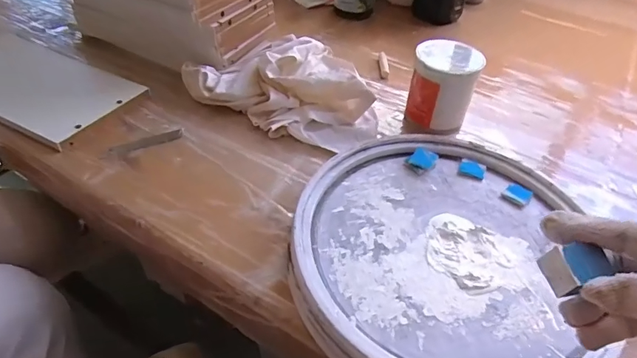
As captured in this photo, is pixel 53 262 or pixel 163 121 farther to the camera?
pixel 53 262

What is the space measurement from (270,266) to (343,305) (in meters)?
0.084

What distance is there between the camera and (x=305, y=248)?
14.96 inches

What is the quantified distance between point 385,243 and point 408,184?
0.089 metres

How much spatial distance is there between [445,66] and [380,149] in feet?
0.450

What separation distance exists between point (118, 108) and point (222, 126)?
5.37 inches

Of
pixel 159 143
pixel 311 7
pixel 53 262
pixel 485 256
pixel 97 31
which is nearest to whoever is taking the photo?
pixel 485 256

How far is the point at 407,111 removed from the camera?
0.594 m

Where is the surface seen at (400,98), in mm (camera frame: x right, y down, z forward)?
(117, -114, 611)

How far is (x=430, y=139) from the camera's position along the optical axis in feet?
1.657

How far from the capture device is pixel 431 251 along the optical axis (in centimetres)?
40.0

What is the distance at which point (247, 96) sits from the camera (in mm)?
568

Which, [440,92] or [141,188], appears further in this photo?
[440,92]

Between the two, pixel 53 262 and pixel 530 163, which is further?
pixel 53 262

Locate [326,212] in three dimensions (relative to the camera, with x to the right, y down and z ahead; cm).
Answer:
(0.8, 3.3, 42.7)

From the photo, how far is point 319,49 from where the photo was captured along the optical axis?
63.0 centimetres

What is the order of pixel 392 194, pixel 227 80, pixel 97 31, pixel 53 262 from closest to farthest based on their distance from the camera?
pixel 392 194 < pixel 227 80 < pixel 53 262 < pixel 97 31

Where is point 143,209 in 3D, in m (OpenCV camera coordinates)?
(-0.179, 0.031, 0.440)

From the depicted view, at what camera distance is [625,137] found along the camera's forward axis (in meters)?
0.598

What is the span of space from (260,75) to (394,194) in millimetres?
257

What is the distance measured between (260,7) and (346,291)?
1.569 feet

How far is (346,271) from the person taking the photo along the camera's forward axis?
0.378m

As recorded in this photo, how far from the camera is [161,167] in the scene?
0.489m
